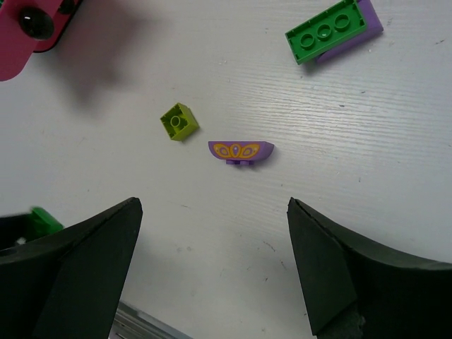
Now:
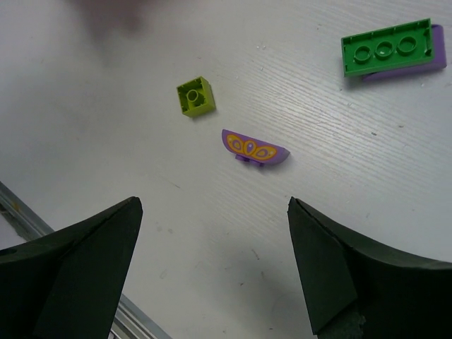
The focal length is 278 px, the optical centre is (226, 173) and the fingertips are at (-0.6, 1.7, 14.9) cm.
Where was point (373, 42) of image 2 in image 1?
[313, 28]
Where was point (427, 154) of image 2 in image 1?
[394, 108]
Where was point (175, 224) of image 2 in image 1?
[191, 241]
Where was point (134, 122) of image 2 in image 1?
[132, 160]
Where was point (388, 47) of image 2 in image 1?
[327, 29]
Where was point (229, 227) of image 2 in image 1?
[240, 228]
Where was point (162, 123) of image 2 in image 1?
[157, 153]
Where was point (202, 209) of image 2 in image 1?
[211, 219]
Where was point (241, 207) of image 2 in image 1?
[245, 207]
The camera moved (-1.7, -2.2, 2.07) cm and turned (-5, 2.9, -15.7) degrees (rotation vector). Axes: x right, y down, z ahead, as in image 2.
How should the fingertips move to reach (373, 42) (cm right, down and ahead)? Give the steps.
Same point in image 1: (313, 28)
Lens distortion: small
Corrected for the turn = (313, 28) rotated by (5, -2.9, 15.7) degrees = (342, 28)
Shift in x = 342 - 373 = -31 px
Pixels from centre = 342 - 226 = 116 px
Depth = (focal length * move right - pixels from centre * move ahead) / shift = (278 * (-1.7) - 116 * 2.07) / (-31) = (-472.6 - 240.12) / (-31) = -712.72 / (-31) = 23.0 cm
Right of the camera: about 12.4 cm
Down from the camera: about -11.0 cm
From the fingertips = (right, down, depth) - fingertips = (12.4, -11.0, 23.0) - (-0.6, 1.7, 14.9) = (13.0, -12.7, 8.1) cm
Between the fingers? no
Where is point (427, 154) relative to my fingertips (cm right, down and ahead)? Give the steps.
Same point in image 1: (394, 108)
Lens distortion: small
Corrected for the turn = (394, 108) rotated by (5, -2.9, 15.7) degrees = (392, 130)
Shift in x = 392 - 427 = -35 px
Pixels from centre = 392 - 226 = 166 px
Depth = (focal length * move right - pixels from centre * move ahead) / shift = (278 * (-1.7) - 166 * 2.07) / (-35) = (-472.6 - 343.62) / (-35) = -816.22 / (-35) = 23.3 cm
Right of the camera: about 17.2 cm
Down from the camera: about -1.7 cm
From the fingertips = (right, down, depth) - fingertips = (17.2, -1.7, 23.3) - (-0.6, 1.7, 14.9) = (17.8, -3.4, 8.4) cm
Between the fingers? no
